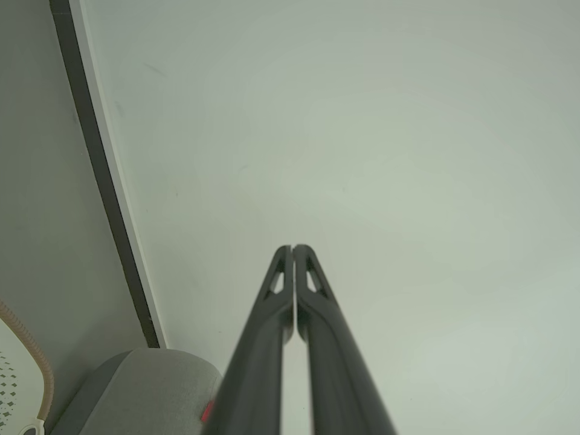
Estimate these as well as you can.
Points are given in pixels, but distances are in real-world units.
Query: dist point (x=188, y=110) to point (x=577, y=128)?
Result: ~85.5cm
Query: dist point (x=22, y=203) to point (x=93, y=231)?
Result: ~20.4cm
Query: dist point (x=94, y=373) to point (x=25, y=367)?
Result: ~34.1cm
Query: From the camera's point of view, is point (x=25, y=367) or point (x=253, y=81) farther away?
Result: The farther one is point (x=253, y=81).
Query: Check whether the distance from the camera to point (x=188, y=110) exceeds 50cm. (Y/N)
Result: Y
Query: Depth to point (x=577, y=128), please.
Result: Its depth is about 62.8cm.
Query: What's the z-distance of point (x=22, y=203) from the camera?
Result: Its depth is about 51.7cm.
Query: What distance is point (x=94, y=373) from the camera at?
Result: Depth: 67.8cm.
